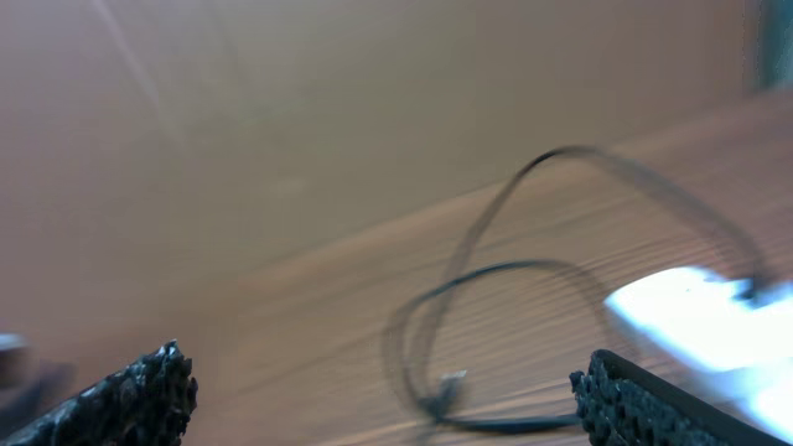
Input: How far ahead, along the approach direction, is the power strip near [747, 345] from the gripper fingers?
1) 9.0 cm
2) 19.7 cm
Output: 1) 9.0 cm
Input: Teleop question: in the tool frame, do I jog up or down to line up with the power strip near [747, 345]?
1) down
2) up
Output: 1) down
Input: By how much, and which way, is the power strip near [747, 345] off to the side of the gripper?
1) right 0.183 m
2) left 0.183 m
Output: 1) right 0.183 m
